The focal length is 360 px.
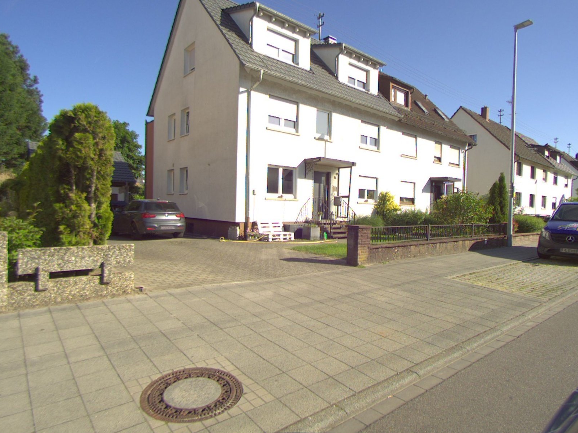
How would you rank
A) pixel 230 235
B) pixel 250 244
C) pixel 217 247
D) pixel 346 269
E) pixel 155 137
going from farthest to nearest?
1. pixel 155 137
2. pixel 230 235
3. pixel 250 244
4. pixel 217 247
5. pixel 346 269

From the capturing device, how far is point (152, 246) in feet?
34.5

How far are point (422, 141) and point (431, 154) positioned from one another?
49.2 inches

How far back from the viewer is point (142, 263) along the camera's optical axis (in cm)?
777

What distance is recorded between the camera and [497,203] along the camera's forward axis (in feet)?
51.3

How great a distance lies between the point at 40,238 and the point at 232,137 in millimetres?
8831

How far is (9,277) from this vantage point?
4.70 metres

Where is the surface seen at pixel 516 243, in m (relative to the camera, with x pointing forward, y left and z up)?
(14.93, -9.59, -1.08)

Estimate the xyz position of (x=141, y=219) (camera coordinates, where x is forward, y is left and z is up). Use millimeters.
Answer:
(12384, 5042, -83)

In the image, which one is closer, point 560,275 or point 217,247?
point 560,275

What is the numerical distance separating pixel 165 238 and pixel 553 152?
48.5 meters

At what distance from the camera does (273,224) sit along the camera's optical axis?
14074 mm

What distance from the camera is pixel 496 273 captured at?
324 inches

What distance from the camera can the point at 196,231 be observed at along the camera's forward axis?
53.4 feet

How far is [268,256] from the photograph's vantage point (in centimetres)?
932

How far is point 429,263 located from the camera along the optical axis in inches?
354

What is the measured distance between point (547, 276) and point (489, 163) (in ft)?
90.6

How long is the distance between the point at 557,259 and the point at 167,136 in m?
17.1

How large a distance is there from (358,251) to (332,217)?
7788 mm

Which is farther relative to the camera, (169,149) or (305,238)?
(169,149)

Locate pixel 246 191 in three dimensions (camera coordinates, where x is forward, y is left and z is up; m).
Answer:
(13.48, 1.58, 0.89)

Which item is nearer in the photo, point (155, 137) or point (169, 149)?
point (169, 149)

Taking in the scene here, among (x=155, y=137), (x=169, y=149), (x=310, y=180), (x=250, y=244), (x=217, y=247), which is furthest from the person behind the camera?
(x=155, y=137)
